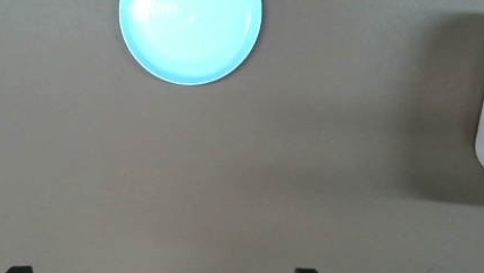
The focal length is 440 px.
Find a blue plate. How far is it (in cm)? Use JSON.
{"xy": [191, 10], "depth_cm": 57.8}
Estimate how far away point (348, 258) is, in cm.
64.0
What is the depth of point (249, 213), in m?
0.635
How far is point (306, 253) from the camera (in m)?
0.642
